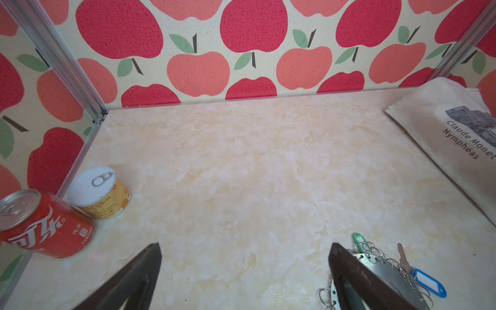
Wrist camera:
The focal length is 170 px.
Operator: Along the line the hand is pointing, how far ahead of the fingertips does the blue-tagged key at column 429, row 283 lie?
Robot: ~9.6 cm
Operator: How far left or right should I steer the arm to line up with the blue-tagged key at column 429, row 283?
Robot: Right: 30.0 cm
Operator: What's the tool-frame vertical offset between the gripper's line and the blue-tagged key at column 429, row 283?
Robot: Down: 21.4 cm
